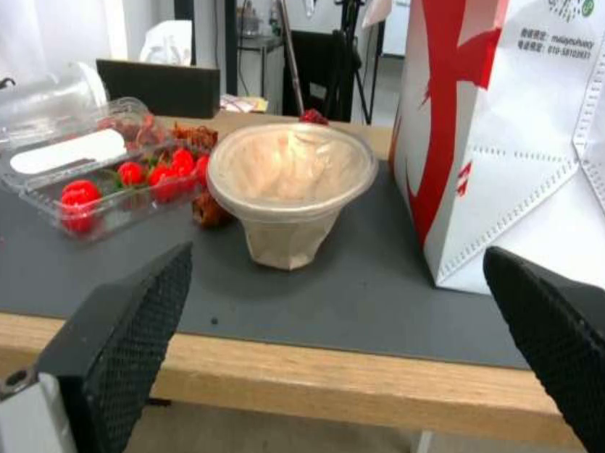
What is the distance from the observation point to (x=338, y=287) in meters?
0.305

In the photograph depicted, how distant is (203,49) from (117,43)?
0.306 m

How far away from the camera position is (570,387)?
0.266 feet

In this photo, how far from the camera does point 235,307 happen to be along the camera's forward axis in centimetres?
27.7

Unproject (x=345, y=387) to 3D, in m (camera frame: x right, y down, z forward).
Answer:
(0.028, 0.077, 0.221)

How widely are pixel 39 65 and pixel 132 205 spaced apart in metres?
0.700

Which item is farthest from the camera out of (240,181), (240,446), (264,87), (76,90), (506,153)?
(264,87)

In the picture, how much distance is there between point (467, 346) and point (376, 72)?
8.057 ft

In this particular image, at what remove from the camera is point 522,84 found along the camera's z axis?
254mm

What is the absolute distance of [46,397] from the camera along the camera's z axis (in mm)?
65

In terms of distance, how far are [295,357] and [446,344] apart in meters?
0.112

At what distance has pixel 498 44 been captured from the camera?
0.247 meters

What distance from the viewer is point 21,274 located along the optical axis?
292 mm

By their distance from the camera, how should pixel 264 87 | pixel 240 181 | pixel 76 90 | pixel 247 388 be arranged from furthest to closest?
1. pixel 264 87
2. pixel 76 90
3. pixel 240 181
4. pixel 247 388

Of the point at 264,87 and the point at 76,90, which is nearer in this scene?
the point at 76,90

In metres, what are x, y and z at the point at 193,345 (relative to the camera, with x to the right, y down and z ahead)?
(-0.076, 0.062, 0.243)

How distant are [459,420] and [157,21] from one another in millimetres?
994

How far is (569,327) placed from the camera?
8.0 cm

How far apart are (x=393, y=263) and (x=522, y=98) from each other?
0.150 meters

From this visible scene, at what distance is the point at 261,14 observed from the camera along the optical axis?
2.557 m

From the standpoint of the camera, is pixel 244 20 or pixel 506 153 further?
pixel 244 20

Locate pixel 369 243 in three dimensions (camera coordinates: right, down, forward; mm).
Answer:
(72, 14, 372)
